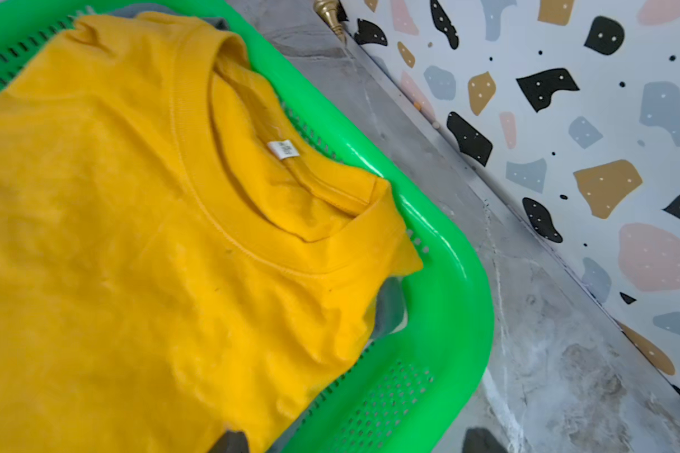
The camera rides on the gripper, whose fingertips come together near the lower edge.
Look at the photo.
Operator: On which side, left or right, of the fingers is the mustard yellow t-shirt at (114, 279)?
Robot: Left!
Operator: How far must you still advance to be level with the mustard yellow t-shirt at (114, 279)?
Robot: I'd say 11.2 centimetres.
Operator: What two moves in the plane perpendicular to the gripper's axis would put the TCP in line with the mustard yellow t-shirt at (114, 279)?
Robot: You'd move 13.7 centimetres left and 2.6 centimetres down.
